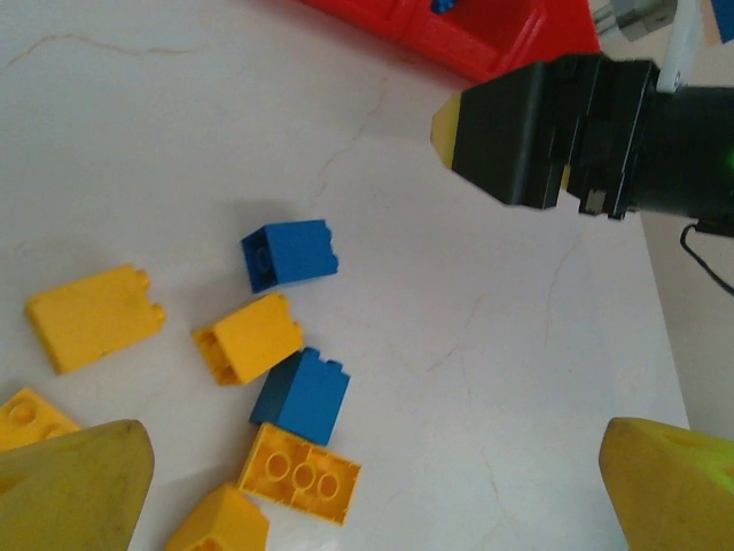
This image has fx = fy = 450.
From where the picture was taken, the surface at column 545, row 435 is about 39.7 cm away.
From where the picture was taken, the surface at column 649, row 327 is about 59.0 cm away.
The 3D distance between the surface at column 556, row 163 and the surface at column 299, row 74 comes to 19.1 cm.
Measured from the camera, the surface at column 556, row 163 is 19.2 cm away.
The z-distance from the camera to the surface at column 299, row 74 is 30.5 cm.
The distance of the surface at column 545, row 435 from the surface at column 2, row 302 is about 39.7 cm.
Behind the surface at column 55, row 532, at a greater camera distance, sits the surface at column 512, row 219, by 36.5 cm.
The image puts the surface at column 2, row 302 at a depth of 18.2 cm.
